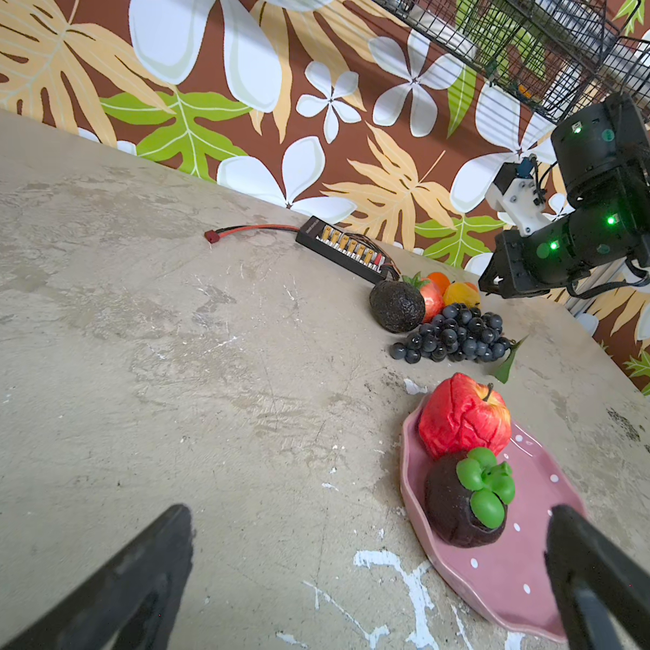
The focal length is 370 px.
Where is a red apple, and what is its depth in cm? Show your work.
Position in the image: (464, 421)
Opposite edges: (420, 418), (508, 411)
Span in pixels = sqrt((508 - 420)**2 + (418 - 411)**2) = 88 px
Physical span ~ 7.2 cm
Distance from the camera = focal length * physical span / span in pixels = 370 * 7.2 / 88 = 30.3 cm
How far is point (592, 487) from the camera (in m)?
0.413
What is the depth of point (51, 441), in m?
0.216
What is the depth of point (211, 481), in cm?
23.9
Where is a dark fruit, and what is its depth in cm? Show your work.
Position in the image: (395, 299)
Opposite edges: (370, 306), (425, 306)
Span in pixels = 425 - 370 = 55 px
Physical span ~ 6.6 cm
Distance from the camera = focal length * physical span / span in pixels = 370 * 6.6 / 55 = 44.4 cm
